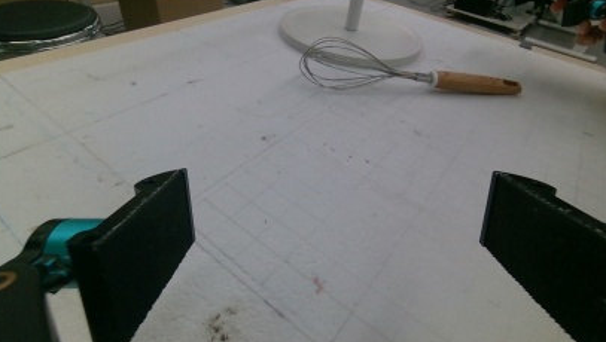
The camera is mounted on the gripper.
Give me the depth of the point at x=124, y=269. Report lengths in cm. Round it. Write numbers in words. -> six centimetres
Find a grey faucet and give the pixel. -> no grey faucet in view
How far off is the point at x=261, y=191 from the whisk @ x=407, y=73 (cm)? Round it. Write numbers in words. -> twenty-four centimetres
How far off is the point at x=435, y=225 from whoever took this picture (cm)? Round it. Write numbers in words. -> twenty-three centimetres
